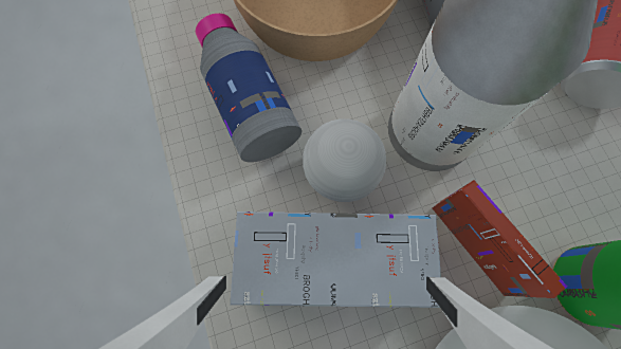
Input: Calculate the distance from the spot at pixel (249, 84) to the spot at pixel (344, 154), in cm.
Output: Roughly 8.2 cm
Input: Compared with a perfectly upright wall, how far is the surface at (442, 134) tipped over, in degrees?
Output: Roughly 0 degrees
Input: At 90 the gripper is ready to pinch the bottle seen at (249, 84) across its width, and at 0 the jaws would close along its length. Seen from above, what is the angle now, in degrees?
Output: Roughly 63 degrees
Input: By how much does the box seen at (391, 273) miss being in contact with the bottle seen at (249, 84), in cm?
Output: Roughly 4.3 cm
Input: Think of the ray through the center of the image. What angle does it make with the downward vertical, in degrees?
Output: Roughly 17 degrees
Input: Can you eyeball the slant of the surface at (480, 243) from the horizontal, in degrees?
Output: Roughly 90 degrees
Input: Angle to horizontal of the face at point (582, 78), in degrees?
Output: Roughly 90 degrees
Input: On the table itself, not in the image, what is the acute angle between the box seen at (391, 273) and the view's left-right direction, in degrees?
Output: Roughly 1 degree
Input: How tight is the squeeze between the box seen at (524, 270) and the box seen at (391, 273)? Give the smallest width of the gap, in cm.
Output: Roughly 2.0 cm
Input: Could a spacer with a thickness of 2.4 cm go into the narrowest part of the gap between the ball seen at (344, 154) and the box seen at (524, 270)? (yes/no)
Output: Yes
